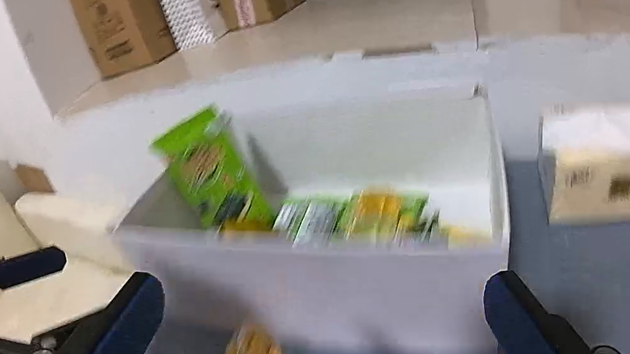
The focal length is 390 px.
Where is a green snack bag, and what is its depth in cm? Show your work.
Position in the image: (209, 173)
Edge pixels: (181, 122), (241, 218)
Apparent span = sqrt((241 - 181)**2 + (218 - 122)**2) = 113 px
Physical span ~ 11.2 cm
Depth = focal length * physical span / apparent span = 390 * 11.2 / 113 = 38.7 cm
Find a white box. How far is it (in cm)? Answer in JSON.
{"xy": [353, 296], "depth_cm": 22.6}
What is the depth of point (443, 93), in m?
0.35
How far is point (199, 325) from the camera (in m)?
0.33
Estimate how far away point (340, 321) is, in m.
0.25
